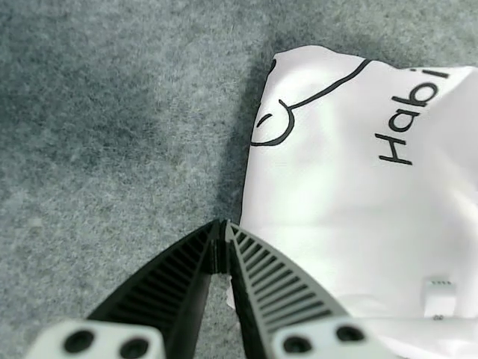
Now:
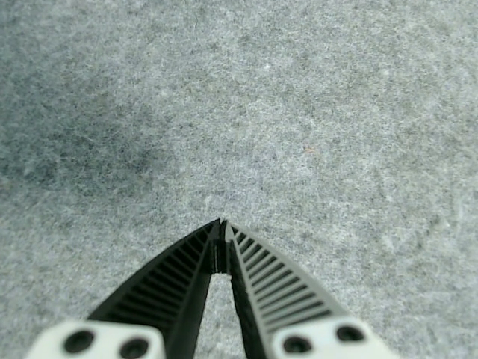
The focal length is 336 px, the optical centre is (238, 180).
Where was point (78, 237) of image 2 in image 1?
[117, 220]
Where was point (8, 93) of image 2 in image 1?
[58, 84]
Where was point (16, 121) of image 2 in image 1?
[65, 111]
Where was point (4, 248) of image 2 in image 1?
[51, 227]
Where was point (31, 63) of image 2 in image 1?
[80, 57]
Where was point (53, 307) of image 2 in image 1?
[93, 281]
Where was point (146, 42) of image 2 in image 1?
[186, 42]
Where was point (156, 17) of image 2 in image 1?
[196, 18]
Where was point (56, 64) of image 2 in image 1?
[102, 59]
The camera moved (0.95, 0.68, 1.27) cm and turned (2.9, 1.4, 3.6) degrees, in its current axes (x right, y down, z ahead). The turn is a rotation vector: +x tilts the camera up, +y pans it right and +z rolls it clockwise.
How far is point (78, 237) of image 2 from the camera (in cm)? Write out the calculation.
In image 1: (117, 220)
Lens distortion: small
Without the rotation = (117, 220) rotated by (-2.9, -1.4, -3.6) degrees = (110, 246)
Parallax in x = 110 - 78 = 32 px
Pixels from centre = 110 - 238 = -128 px
Depth = (focal length × move right - pixels from centre × move ahead) / parallax = (336 × 0.95 - (-128) × 1.27) / 32 = (319.2 - (-162.56)) / 32 = 481.76 / 32 = 15.1 cm
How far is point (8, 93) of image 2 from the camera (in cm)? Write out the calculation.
In image 1: (58, 84)
Lens distortion: small
Without the rotation = (58, 84) rotated by (-2.9, -1.4, -3.6) degrees = (44, 113)
Parallax in x = 44 - 8 = 36 px
Pixels from centre = 44 - 238 = -194 px
Depth = (focal length × move right - pixels from centre × move ahead) / parallax = (336 × 0.95 - (-194) × 1.27) / 36 = (319.2 - (-246.38)) / 36 = 565.58 / 36 = 15.7 cm
